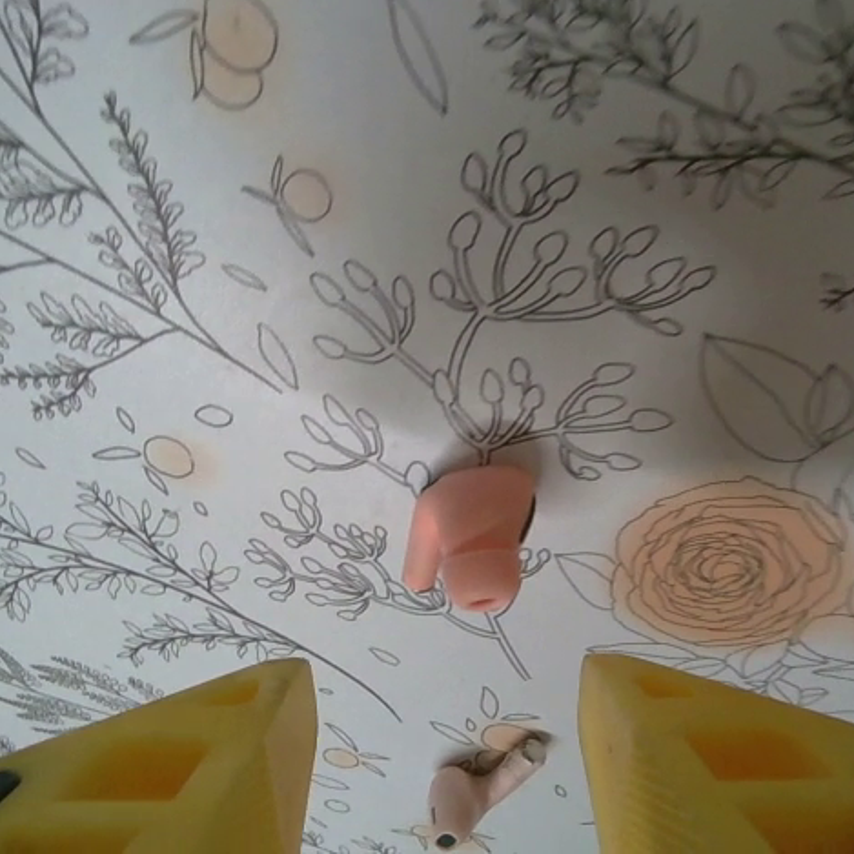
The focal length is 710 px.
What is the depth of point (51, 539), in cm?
14.0
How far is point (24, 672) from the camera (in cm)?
16.8
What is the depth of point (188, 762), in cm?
7.1
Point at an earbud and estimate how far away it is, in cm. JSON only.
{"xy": [470, 527], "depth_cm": 10.7}
